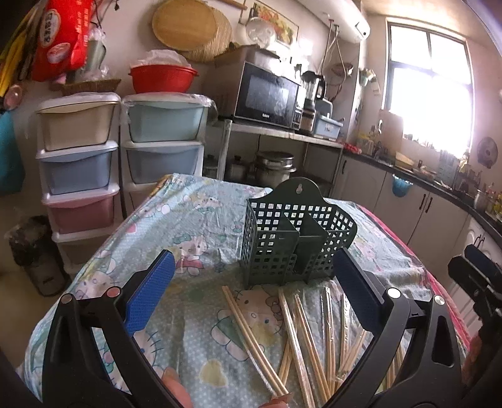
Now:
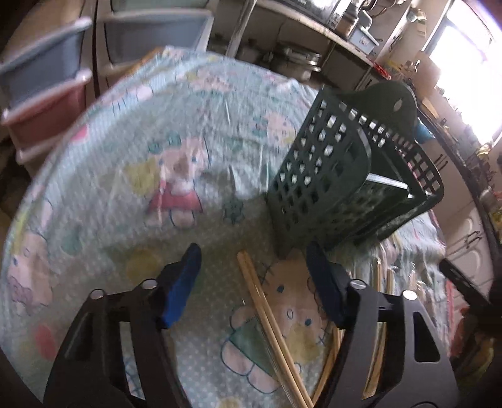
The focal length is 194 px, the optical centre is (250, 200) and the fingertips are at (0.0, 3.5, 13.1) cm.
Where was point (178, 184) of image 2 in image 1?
[191, 257]
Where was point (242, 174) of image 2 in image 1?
[225, 252]
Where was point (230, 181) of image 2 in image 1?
[218, 255]
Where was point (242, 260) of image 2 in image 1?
[224, 289]
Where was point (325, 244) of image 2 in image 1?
[276, 281]
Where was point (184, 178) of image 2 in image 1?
[194, 254]
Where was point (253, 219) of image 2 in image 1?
[230, 270]
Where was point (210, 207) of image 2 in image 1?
[207, 266]
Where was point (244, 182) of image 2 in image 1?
[226, 255]
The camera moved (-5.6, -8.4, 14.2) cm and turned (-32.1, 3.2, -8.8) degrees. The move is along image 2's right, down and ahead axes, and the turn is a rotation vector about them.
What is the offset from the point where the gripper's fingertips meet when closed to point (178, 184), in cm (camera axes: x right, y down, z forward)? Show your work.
In image 1: (191, 257)
Lens distortion: too large to triangulate
Estimated depth ≈ 16.7 cm
Right of the camera ≈ -6.5 cm
Down from the camera ≈ -1.4 cm
From the fingertips = (right, down, depth) − fingertips = (-6.5, -1.4, 16.7) − (0.0, 3.5, 13.1) = (-6.5, -4.9, 3.6) cm
Would the fingertips close on that exact spot? no
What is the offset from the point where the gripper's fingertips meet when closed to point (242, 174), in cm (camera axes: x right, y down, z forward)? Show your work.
In image 1: (225, 252)
Lens distortion: too large to triangulate
Estimated depth ≈ 19.9 cm
Right of the camera = (x − centre x) × depth ÷ focal length = (242 − 250) × 19.9 ÷ 194 = -0.8 cm
Down from the camera = (y − centre y) × depth ÷ focal length = (174 − 200) × 19.9 ÷ 194 = -2.7 cm
From the fingertips = (right, down, depth) − fingertips = (-0.8, -2.7, 19.9) − (0.0, 3.5, 13.1) = (-0.8, -6.2, 6.8) cm
Would the fingertips close on that exact spot? no
